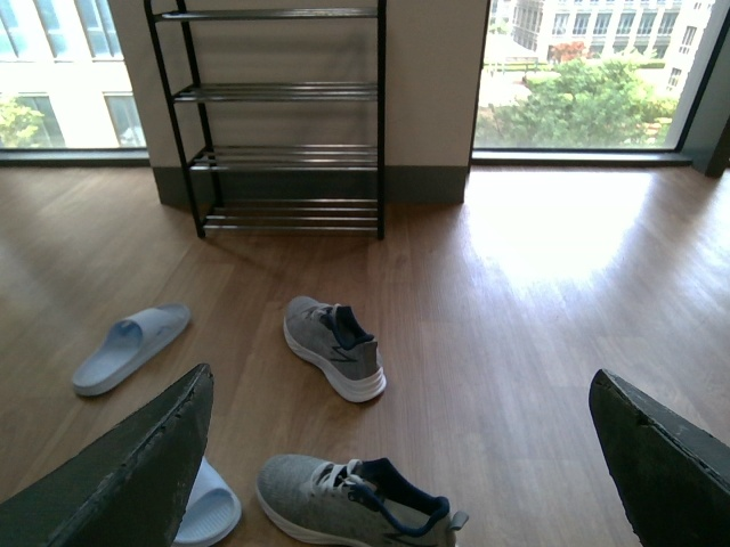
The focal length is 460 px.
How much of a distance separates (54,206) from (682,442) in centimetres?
166.7

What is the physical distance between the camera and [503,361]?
0.823m

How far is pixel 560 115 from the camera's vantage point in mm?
1733

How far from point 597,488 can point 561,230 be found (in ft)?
2.627

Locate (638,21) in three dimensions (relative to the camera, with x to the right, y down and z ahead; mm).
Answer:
(944, -894, 1556)

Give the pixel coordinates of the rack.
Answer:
(285, 113)

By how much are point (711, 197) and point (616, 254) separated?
0.612 metres

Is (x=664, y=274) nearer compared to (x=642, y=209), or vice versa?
(x=664, y=274)

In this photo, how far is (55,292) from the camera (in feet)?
3.278

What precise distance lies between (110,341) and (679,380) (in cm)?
102.3

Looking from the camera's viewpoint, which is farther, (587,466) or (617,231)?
(617,231)

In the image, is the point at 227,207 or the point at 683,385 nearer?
the point at 683,385

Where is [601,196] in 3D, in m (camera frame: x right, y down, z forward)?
(0.772, -0.269, 1.473)

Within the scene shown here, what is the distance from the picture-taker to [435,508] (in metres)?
0.503

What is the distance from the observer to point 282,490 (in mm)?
561

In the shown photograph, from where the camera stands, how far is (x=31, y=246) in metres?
1.169

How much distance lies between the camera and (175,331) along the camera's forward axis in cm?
87.6

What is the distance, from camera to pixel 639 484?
8.3cm
